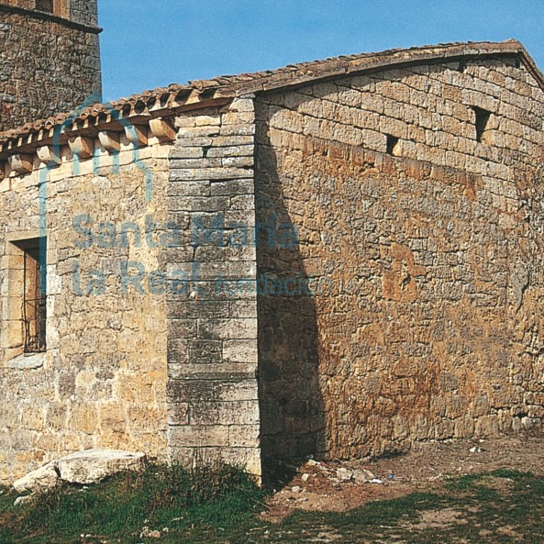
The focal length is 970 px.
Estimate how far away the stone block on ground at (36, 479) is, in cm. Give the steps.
Opposite edges: (14, 490), (58, 470)
True size ≈ 40.2 cm
Size in the image = sqrt((58 - 14)^2 + (490 - 470)^2) = 48 px
Depth = focal length * true size / size in the image = 970 * 40.2 / 48 = 812.4 cm
